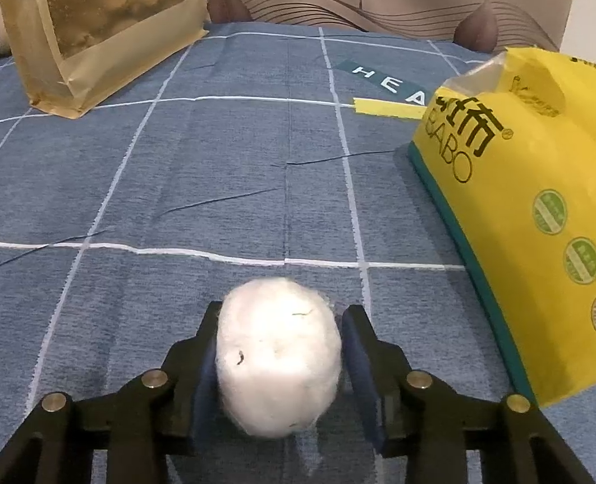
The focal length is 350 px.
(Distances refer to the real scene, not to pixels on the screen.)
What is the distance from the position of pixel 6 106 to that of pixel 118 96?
5.15 inches

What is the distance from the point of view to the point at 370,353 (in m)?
0.091

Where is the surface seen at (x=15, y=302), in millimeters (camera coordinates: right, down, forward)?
(-125, 29, 114)

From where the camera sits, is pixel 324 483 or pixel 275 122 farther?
pixel 275 122

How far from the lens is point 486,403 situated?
0.230ft

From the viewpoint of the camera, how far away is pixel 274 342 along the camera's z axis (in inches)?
3.62

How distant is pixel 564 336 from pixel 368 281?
0.083m

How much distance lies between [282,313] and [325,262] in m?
0.050

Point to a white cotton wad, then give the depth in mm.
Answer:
(278,359), 89 mm

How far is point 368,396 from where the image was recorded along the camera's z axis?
0.079 m

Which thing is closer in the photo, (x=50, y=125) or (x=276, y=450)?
(x=276, y=450)

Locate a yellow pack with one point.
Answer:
(583,216)

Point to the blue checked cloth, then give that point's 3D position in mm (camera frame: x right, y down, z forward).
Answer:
(119, 160), at (-100, -45, 171)

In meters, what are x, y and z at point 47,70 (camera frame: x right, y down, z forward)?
(-0.170, -0.116, 0.168)

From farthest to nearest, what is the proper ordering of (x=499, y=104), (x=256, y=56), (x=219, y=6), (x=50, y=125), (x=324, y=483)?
(x=219, y=6)
(x=256, y=56)
(x=50, y=125)
(x=499, y=104)
(x=324, y=483)

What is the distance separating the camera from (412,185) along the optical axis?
0.179 metres

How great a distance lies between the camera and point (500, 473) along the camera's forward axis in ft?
0.168

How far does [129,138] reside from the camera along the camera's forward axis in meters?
0.183

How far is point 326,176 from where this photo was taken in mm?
176

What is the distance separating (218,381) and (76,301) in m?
0.077
